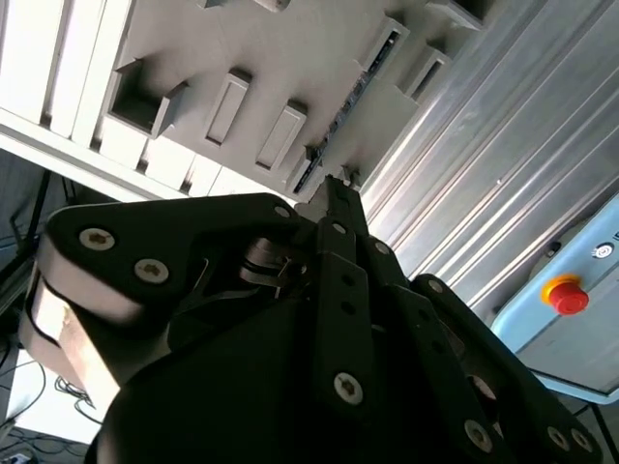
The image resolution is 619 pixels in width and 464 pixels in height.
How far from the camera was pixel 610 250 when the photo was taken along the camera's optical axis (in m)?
0.33

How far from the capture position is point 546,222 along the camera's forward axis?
1.172 feet

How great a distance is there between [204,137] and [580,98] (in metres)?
0.29

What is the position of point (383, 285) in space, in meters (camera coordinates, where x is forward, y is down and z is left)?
(0.110, 0.016, -0.022)

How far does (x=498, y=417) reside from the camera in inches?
3.75

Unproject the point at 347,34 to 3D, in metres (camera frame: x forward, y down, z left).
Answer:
(0.266, -0.136, -0.027)

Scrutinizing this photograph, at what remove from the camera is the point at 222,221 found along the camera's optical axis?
10.1cm

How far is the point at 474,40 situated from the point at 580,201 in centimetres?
18.5

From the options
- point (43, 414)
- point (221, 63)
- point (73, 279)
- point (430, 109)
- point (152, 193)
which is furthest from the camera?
point (43, 414)

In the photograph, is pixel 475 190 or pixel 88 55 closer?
pixel 88 55

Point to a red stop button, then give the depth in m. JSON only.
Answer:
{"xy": [566, 293], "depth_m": 0.334}

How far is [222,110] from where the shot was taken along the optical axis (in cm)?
28.6

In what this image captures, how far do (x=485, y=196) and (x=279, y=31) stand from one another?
8.80 inches

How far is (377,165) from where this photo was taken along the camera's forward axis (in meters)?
0.33

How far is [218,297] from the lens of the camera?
10.3 centimetres

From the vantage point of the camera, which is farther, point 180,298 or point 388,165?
point 388,165

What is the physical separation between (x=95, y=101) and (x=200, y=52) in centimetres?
9.7

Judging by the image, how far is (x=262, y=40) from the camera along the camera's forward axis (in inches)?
10.53
